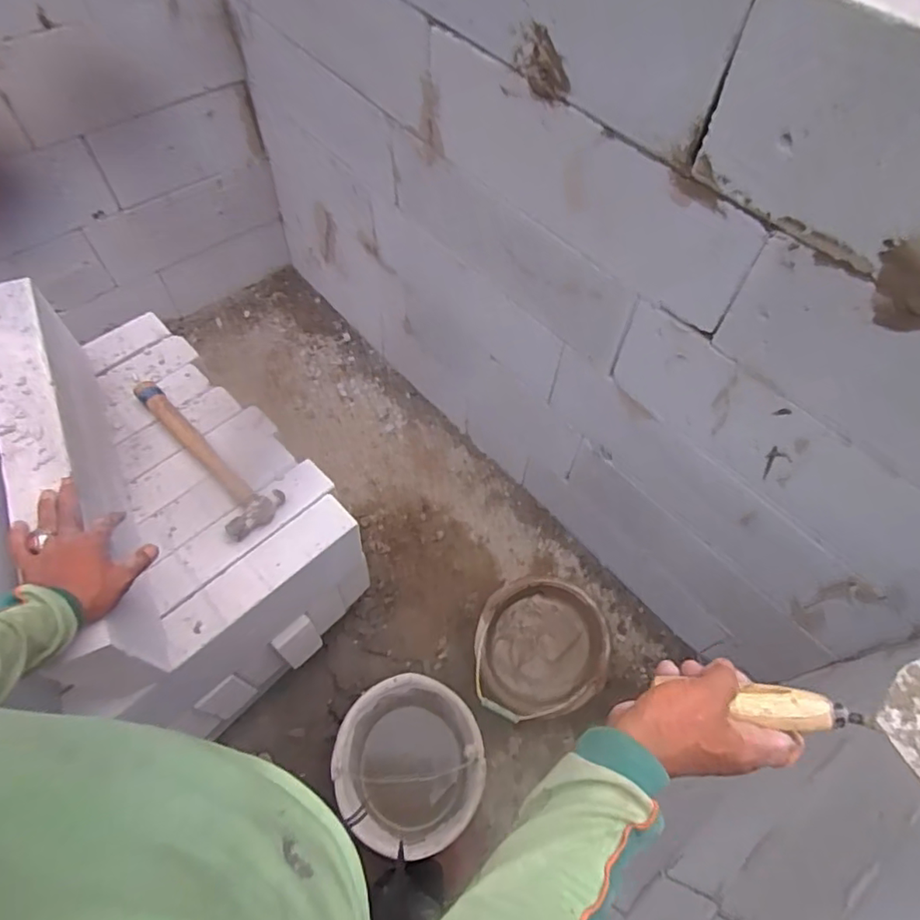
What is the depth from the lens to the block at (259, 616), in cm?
95.4
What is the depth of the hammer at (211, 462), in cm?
94.7
